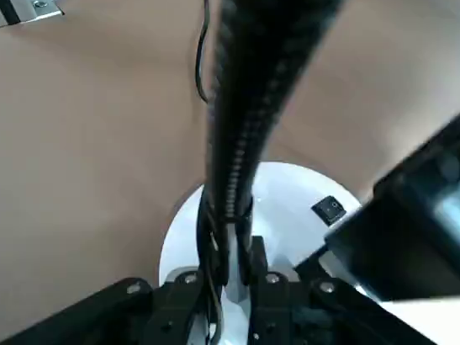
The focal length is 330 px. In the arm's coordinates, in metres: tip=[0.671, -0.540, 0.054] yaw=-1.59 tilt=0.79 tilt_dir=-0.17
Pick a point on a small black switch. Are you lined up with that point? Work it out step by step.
Small black switch: pixel (328, 209)
Where the gripper would land if lowered vertically: (231, 283)
Offset right in the image ≈ 0.063 m
Offset up in the image ≈ 0.047 m
Image right, in the arm's axes = (cos(yaw), sin(yaw)) = (cos(-1.59), sin(-1.59)) = (-0.019, -1.000)
Image up, in the arm's axes = (-sin(yaw), cos(yaw)) = (1.000, -0.019)
Move = offset right · image right + offset up · image up = 0.063 · (-0.019, -1.000) + 0.047 · (1.000, -0.019) = (0.046, -0.064) m
Goal = tip + move = (0.671, -0.540) + (0.046, -0.064) = (0.717, -0.604) m
Distance to move = √(0.046² + (-0.064)²) = 0.079 m
Lined up (within 0.02 m)? 0.079 ≥ 0.02, so no
